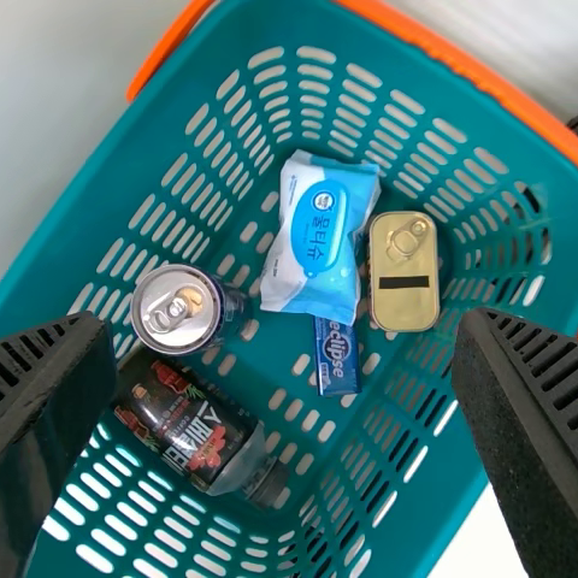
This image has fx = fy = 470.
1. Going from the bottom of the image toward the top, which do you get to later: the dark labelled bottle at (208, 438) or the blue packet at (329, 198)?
the blue packet
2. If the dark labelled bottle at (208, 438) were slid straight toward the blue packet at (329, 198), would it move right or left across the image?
right
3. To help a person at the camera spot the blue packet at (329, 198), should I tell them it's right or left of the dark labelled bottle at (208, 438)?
right
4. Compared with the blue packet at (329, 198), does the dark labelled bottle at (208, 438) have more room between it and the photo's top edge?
yes
